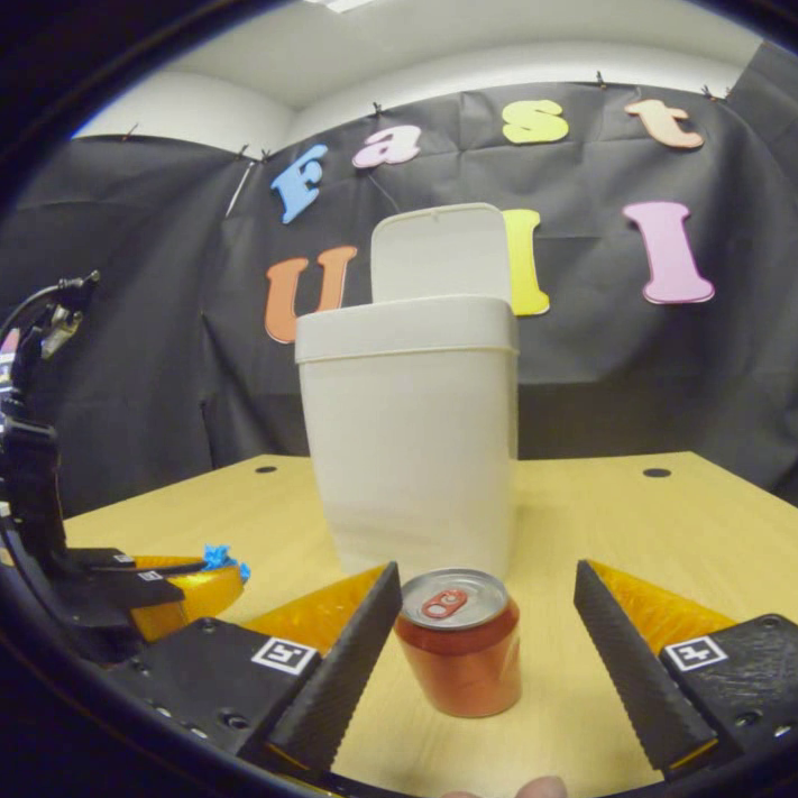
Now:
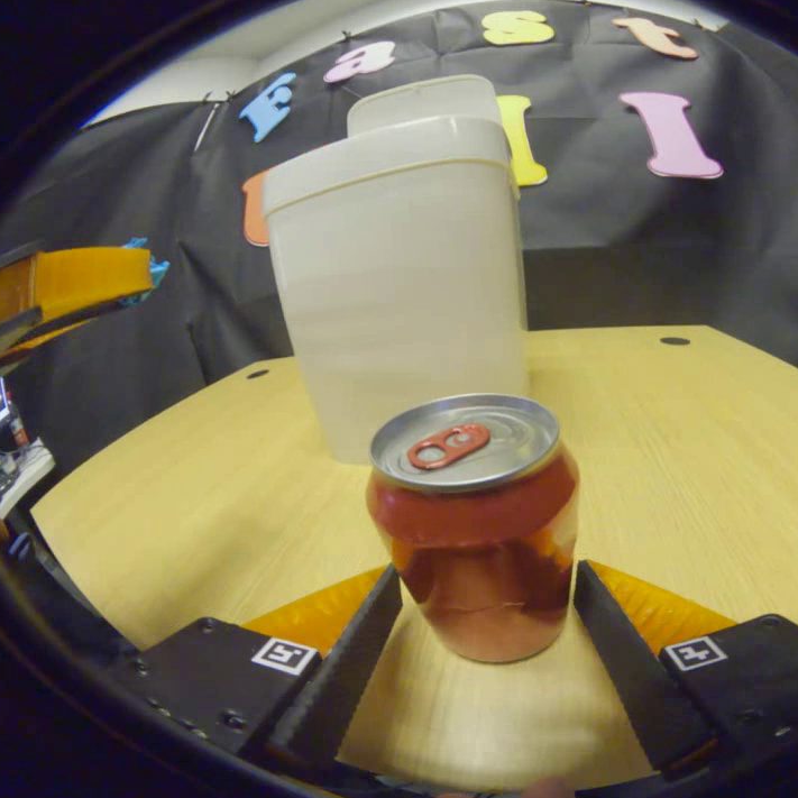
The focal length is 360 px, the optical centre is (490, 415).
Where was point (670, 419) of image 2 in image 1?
[635, 560]
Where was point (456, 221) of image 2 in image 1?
[458, 405]
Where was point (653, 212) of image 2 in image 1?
[646, 341]
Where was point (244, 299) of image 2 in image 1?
[257, 390]
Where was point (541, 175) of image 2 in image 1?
[543, 304]
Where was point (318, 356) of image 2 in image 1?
[334, 498]
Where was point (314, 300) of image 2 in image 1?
[335, 453]
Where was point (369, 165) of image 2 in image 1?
[387, 341]
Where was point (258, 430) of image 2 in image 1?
[268, 533]
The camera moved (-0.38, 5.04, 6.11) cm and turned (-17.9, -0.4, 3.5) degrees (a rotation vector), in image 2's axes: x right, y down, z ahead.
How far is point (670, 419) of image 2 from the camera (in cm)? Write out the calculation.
Same point in image 1: (635, 560)
Lens distortion: too large to triangulate
Depth ≈ 30.8 cm
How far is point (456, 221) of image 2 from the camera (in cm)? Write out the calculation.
Same point in image 1: (458, 405)
Lens distortion: too large to triangulate
Depth ≈ 20.1 cm
